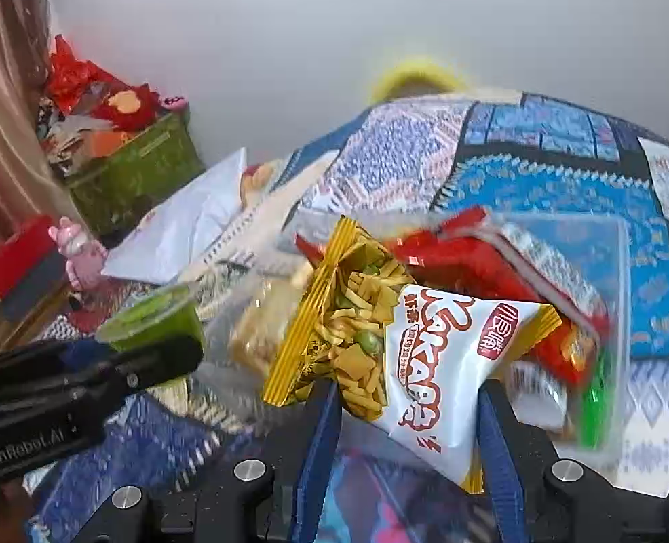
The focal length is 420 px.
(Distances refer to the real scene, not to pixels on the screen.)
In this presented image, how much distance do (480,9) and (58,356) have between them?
1324mm

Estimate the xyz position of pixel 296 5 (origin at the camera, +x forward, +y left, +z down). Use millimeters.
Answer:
(1227, 166, -906)

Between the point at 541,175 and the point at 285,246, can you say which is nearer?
the point at 541,175

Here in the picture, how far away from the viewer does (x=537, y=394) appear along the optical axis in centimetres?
17.6

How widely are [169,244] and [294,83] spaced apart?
2.728 ft

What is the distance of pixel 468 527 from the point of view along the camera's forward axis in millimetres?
177

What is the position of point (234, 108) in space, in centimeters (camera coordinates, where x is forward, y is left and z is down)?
(158.8, 42.2, -65.5)

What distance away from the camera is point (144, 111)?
1508 millimetres

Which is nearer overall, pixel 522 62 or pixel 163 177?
pixel 522 62

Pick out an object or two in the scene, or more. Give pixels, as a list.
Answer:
- clear plastic bin (613, 316)

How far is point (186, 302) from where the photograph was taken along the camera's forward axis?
0.577 feet

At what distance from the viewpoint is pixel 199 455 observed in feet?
0.926

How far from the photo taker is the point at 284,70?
1405 millimetres

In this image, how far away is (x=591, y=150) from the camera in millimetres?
406

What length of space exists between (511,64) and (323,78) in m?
0.641

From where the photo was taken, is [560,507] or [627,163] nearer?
[560,507]

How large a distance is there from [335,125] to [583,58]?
89.3cm

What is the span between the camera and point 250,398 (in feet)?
0.849
